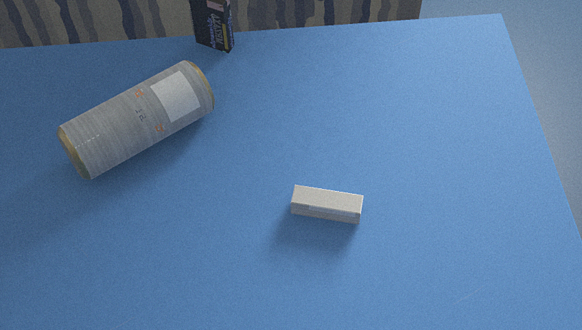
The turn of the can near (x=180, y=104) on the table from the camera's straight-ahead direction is 54°.
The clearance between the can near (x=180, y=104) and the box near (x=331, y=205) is 109 millimetres.
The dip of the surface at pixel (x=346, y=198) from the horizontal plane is 0°.
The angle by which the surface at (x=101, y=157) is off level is 71°.
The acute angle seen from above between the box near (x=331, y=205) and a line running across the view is 11°.
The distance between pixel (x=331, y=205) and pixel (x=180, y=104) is 160 millimetres.
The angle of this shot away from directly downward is 34°.
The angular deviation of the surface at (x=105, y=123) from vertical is 73°.
